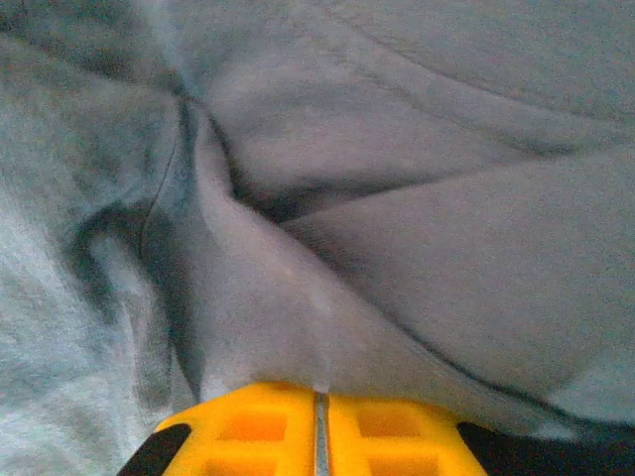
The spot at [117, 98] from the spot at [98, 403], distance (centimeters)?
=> 8.4
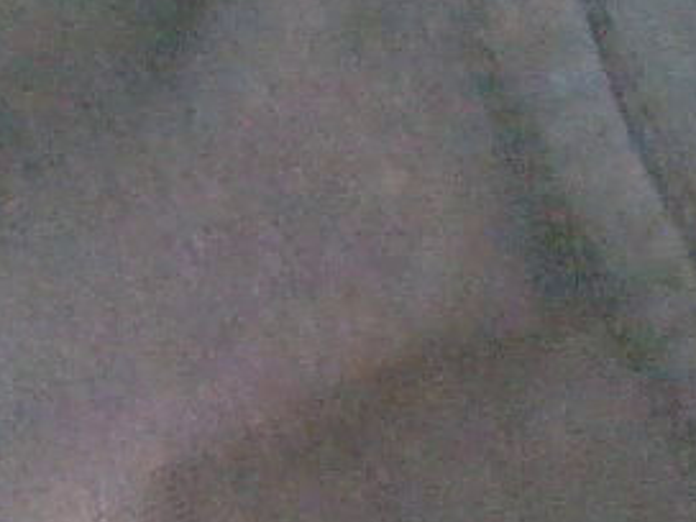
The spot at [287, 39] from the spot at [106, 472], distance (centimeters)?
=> 3.5
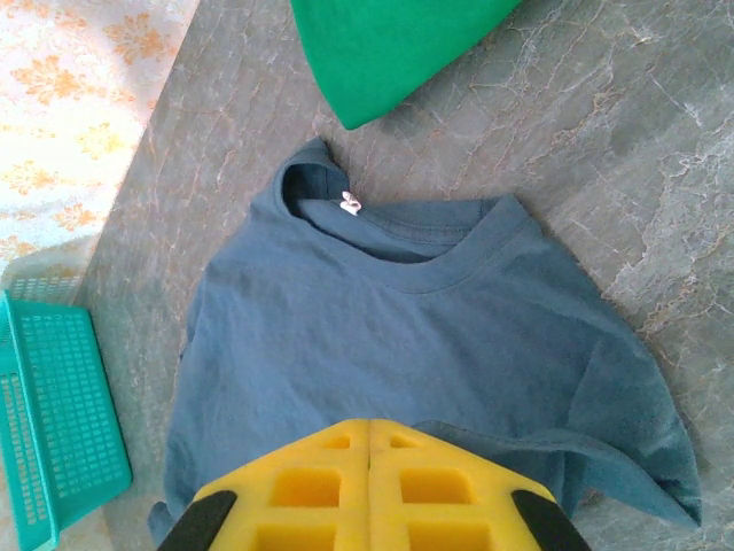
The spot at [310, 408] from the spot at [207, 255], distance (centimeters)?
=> 19.4
